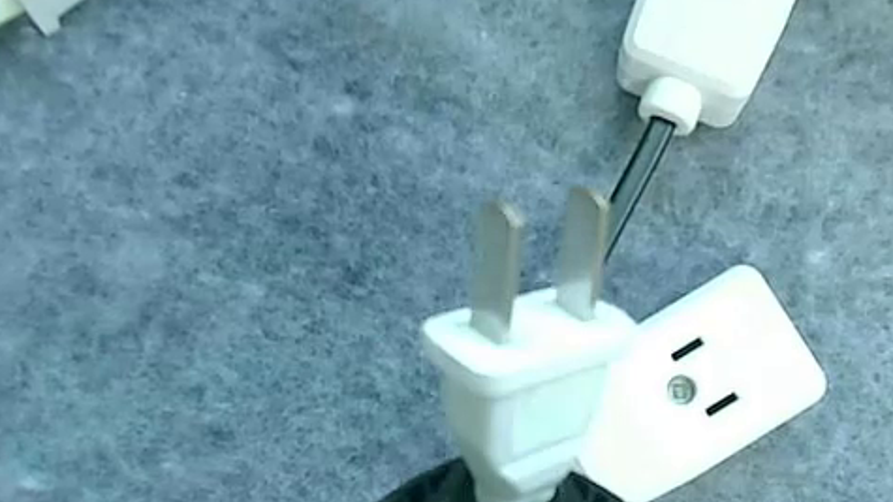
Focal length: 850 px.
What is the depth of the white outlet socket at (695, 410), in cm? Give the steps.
True size ≈ 2.8 cm
Opposite edges: (642, 324), (725, 458)
Size in pixels = sqrt((725 - 642)^2 + (458 - 324)^2) = 158 px
Depth = focal length * true size / size in pixels = 850 * 2.8 / 158 = 15.1 cm
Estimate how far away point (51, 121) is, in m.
0.170
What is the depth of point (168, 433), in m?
0.163
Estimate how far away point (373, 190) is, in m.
0.172
